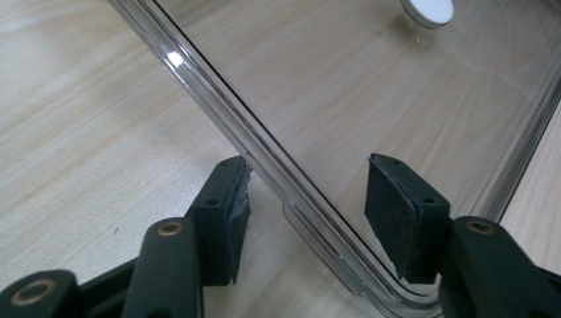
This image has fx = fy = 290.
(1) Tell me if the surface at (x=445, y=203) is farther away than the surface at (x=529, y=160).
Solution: No
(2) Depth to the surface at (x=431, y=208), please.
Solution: About 0.067 metres
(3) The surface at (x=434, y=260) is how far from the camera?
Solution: About 0.071 metres
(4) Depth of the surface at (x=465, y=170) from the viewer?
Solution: About 0.153 metres
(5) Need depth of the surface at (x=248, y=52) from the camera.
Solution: About 0.153 metres
